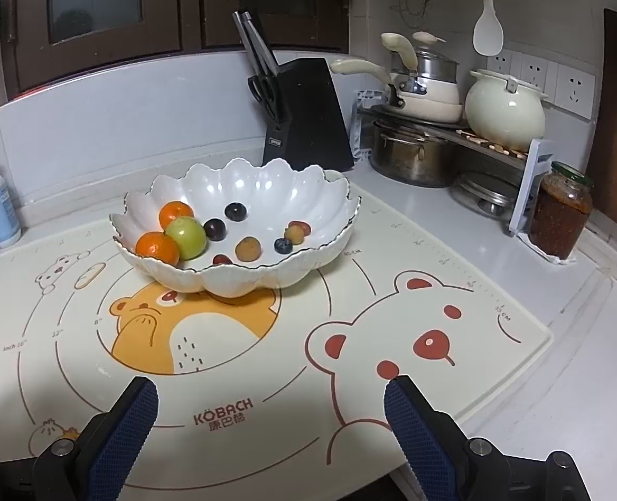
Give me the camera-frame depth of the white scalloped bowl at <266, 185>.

475 mm.

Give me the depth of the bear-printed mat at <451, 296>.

342 mm.

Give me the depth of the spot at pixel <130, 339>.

263 mm.

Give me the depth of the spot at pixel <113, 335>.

264 mm.

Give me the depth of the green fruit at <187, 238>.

341 mm.

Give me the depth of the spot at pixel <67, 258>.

370 mm.

